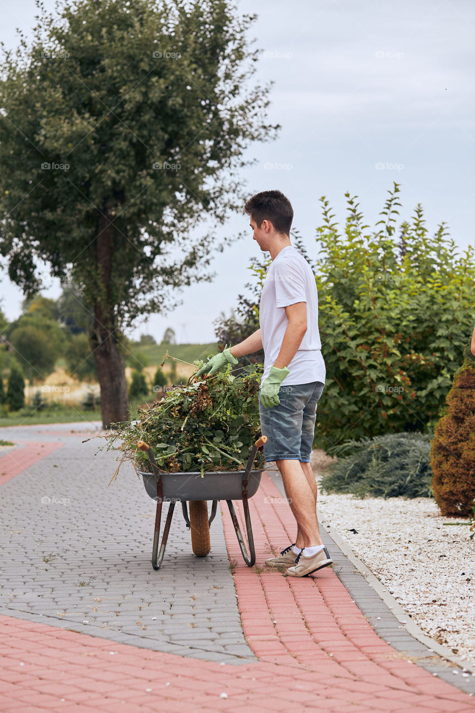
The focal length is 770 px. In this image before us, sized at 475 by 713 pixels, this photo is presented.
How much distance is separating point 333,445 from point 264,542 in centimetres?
454

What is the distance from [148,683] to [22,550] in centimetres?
314

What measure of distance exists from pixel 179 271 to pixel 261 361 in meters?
7.97

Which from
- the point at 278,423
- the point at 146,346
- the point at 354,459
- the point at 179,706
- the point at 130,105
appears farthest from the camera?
the point at 146,346

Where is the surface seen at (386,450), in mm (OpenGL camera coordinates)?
(1764, -1109, -9141)

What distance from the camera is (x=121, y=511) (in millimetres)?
7871

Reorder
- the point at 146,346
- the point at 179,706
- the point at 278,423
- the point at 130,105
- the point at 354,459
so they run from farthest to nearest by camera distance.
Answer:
the point at 146,346, the point at 130,105, the point at 354,459, the point at 278,423, the point at 179,706

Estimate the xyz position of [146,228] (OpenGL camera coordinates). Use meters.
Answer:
(-2.21, 3.09, -18.69)

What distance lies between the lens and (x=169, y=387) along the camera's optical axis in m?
5.40

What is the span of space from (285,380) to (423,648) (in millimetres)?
1851

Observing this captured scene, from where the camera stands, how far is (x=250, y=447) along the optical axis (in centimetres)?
517

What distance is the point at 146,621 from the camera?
12.8ft

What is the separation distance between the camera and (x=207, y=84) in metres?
18.8

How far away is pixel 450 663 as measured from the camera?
3256 millimetres

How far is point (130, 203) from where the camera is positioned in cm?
1809

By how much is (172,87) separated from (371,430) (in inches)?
432

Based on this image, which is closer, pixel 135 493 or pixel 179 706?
pixel 179 706

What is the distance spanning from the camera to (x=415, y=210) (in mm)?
11305

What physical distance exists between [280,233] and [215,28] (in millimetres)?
16265

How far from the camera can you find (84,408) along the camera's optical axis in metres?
36.4

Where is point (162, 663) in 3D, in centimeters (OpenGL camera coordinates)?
(-32, -130, -328)
